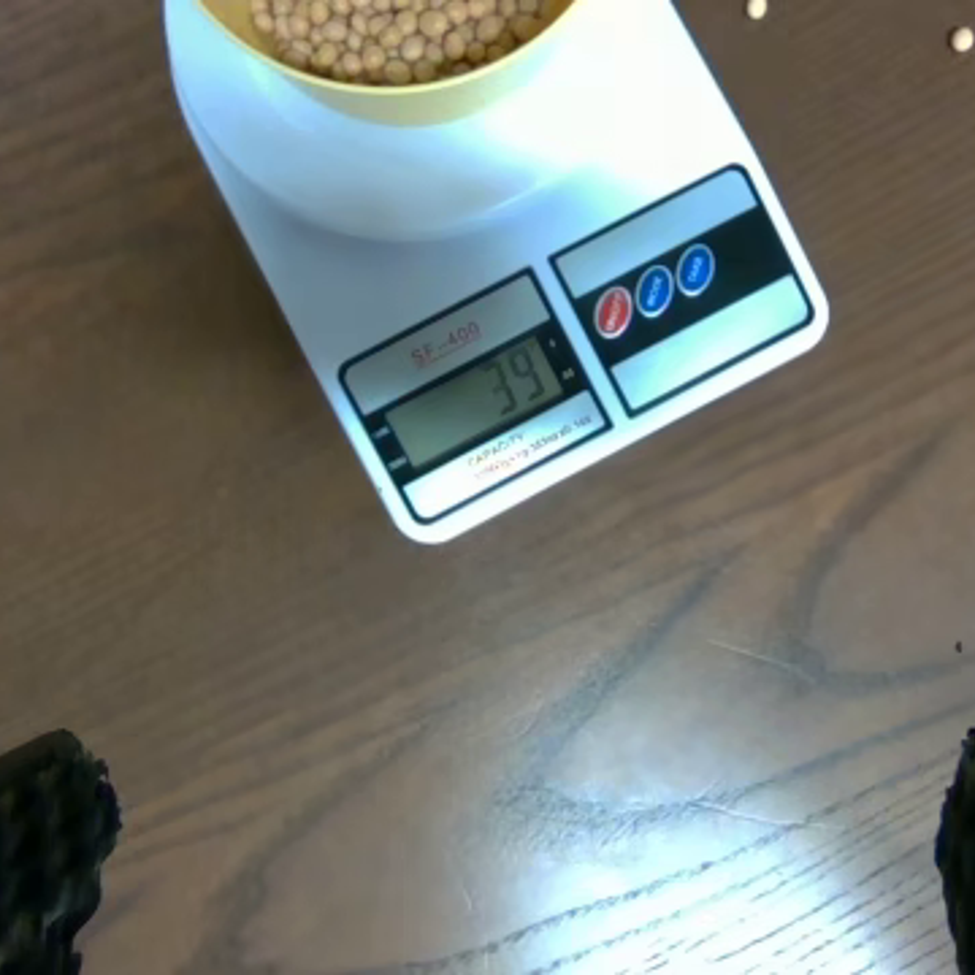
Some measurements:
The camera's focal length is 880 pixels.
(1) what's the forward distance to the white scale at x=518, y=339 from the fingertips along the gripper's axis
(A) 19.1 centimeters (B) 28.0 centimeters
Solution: A
